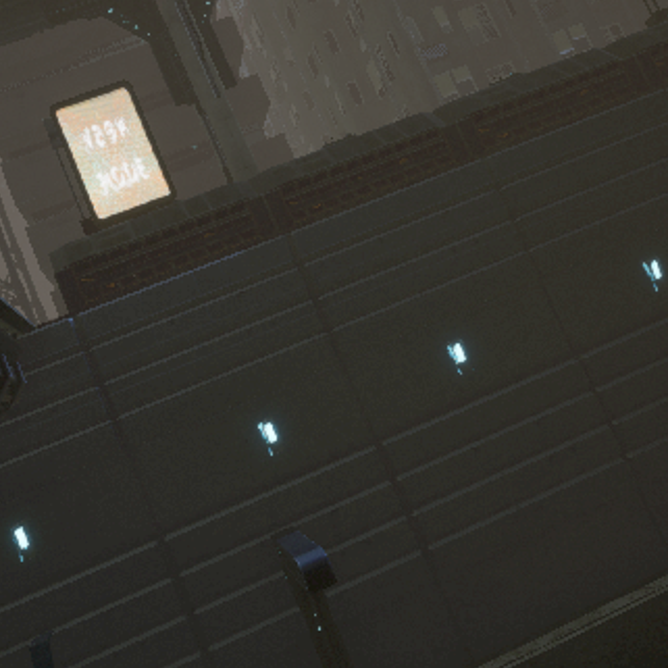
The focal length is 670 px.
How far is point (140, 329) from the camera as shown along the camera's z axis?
53.9 feet

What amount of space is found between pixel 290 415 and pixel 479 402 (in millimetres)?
4986

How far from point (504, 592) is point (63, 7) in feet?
72.3

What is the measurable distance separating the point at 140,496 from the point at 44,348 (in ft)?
14.5

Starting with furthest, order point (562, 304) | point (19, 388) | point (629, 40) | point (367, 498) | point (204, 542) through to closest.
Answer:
point (629, 40) → point (562, 304) → point (367, 498) → point (204, 542) → point (19, 388)

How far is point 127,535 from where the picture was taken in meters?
15.7

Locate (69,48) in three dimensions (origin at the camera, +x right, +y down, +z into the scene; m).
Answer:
(-11.86, -12.71, 28.25)

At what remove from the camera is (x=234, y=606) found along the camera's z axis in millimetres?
15916

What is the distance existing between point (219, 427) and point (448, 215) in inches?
332

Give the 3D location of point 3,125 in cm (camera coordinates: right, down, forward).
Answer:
(-1425, -895, 2670)

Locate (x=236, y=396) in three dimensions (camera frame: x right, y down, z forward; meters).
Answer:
(-2.58, 1.59, 16.72)

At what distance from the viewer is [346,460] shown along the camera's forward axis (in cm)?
1718

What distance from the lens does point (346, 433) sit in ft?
57.3

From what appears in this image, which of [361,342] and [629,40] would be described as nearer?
[361,342]

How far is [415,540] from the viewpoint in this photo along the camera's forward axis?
1726 cm

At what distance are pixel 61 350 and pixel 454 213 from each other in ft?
36.4

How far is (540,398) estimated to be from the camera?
18.7 meters

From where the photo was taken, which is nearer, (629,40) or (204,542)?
(204,542)

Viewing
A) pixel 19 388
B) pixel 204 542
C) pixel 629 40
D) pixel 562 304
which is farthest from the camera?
pixel 629 40

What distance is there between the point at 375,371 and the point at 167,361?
546 centimetres

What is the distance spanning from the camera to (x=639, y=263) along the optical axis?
66.4 ft

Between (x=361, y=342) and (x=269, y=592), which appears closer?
(x=269, y=592)

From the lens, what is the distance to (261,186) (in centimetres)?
1872
